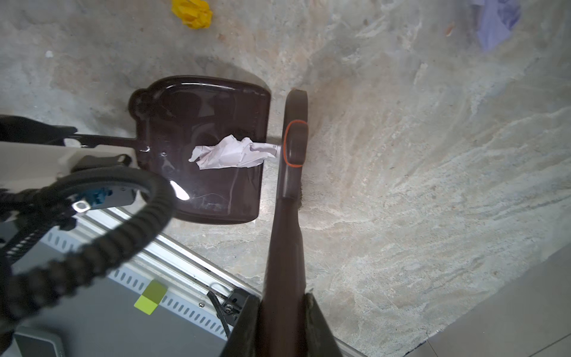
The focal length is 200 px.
point column 471, row 232–point column 69, row 36 distance (inches) = 22.0
point column 246, row 322 vs point column 471, row 232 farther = point column 471, row 232
camera proximity point column 330, row 336 vs point column 69, row 36 = point column 330, row 336
point column 187, row 240 distance from viewpoint (inches) = 12.4
point column 339, row 91 observed depth (inches) = 9.2
